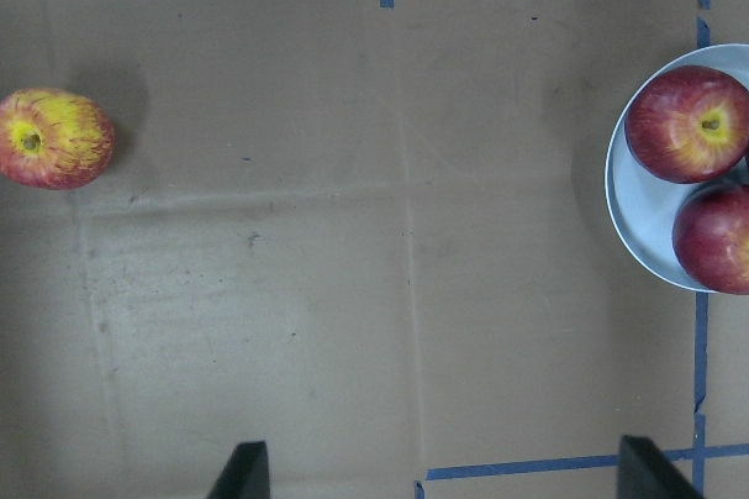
1. From the end effector's own viewpoint, up or down to point at the plate at (643, 201)?
up
2. What's the tool-frame vertical offset between the gripper's line and the apple at (56, 134), in cm?
11.1 cm up
3. State whether the plate at (643, 201) appears left or right of the gripper.
right
4. Measure the sideways offset of the apple at (56, 134) from the jaws. Answer in cm.
23.4 cm left
